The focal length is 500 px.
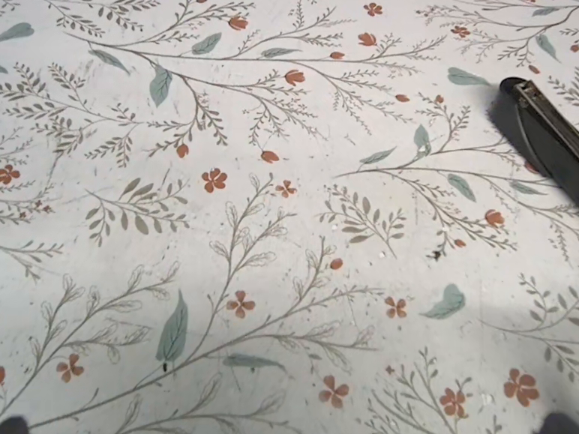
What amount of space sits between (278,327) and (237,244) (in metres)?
0.051

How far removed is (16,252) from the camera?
284 millimetres

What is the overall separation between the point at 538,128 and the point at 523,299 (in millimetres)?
105

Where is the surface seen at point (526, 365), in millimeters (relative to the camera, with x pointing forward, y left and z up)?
(269, -121, -69)

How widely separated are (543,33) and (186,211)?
1.074ft

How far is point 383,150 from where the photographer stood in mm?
338

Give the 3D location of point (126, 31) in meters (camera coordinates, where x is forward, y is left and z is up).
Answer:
(0.386, 0.130, 0.139)

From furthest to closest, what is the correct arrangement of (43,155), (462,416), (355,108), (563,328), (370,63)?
(370,63) → (355,108) → (43,155) → (563,328) → (462,416)

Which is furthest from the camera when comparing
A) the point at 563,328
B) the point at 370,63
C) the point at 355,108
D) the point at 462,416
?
the point at 370,63

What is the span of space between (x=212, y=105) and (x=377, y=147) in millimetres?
118

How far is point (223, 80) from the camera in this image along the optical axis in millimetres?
364

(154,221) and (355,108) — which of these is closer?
(154,221)

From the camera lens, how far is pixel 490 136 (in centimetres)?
34.8

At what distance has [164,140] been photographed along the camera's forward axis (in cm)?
33.2

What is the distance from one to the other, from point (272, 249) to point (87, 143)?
14.2cm

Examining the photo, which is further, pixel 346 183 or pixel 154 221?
pixel 346 183

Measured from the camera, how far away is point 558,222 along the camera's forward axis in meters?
0.315

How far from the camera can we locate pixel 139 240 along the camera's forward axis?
292 mm

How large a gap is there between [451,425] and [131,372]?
15.5 cm

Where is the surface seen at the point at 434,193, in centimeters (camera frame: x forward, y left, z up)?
(32.2, -9.2, 1.5)

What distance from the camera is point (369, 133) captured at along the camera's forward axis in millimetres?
345

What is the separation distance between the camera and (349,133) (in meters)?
0.344

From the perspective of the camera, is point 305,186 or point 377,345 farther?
point 305,186
